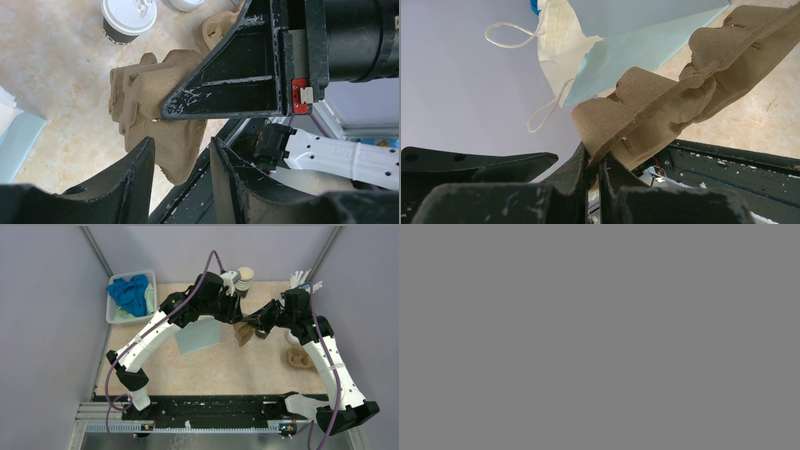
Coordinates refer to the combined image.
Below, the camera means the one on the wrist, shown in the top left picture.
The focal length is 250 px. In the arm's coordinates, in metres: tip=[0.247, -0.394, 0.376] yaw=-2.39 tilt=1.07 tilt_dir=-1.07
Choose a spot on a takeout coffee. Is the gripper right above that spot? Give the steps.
Takeout coffee: at (128, 10)
Where the gripper would land: (163, 143)
Gap right in the picture ≈ 0.011 m (measured in the arm's xy plane; from this camera angle, the point appears left of the landing spot)
Gap up in the picture ≈ 0.214 m
Picture right, in the arm's axes = (cos(yaw), sin(yaw)) = (cos(-2.39), sin(-2.39)) = (-0.731, -0.683)
Picture up, in the arm's axes = (-sin(yaw), cos(yaw)) = (0.683, -0.731)
Move = gap right × picture right + gap up × picture up = 0.011 × (-0.731, -0.683) + 0.214 × (0.683, -0.731) = (0.138, -0.164) m
New position = tip + move = (0.247, -0.394) + (0.138, -0.164) = (0.385, -0.558) m
Length of the move = √(0.138² + (-0.164)²) = 0.214 m
Lined up (within 0.02 m)? 0.214 ≥ 0.02, so no
